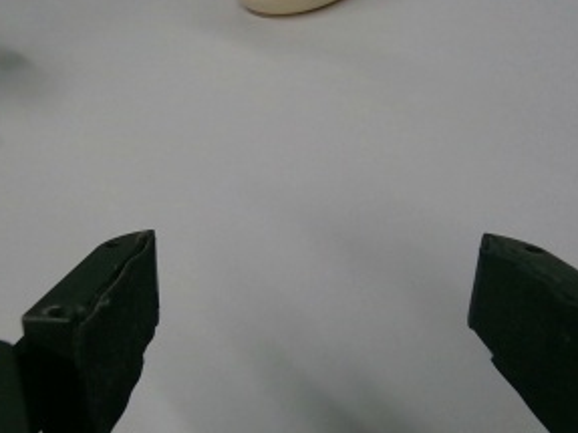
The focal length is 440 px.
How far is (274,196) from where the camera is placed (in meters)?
0.202

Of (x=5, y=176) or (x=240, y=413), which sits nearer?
(x=240, y=413)

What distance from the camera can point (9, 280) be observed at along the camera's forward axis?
200 mm

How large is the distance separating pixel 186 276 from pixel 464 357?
10.9 cm

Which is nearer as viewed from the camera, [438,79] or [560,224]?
[560,224]

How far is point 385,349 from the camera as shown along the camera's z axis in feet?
0.481

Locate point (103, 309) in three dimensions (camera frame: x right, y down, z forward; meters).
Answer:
(-0.030, 0.015, 0.070)

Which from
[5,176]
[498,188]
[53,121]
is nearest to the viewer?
[498,188]

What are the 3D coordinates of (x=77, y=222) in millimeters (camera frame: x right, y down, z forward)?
(-107, 3, 217)

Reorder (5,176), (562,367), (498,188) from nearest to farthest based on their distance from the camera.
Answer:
(562,367), (498,188), (5,176)

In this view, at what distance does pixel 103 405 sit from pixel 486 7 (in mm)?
300

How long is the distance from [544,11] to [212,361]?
265mm

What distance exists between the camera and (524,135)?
19.8cm

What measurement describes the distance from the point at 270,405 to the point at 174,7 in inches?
13.48

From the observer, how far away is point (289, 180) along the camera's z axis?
20.8cm

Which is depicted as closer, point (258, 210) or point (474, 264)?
point (474, 264)

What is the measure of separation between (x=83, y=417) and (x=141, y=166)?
18.7cm

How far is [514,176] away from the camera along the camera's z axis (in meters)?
0.184

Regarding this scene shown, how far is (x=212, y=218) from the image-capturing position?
201 millimetres

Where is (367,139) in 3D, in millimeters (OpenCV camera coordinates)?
(38, -37, 215)

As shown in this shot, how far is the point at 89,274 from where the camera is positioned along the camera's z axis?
0.249 feet

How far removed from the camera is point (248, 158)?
0.733ft

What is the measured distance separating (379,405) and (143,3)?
38.9 centimetres
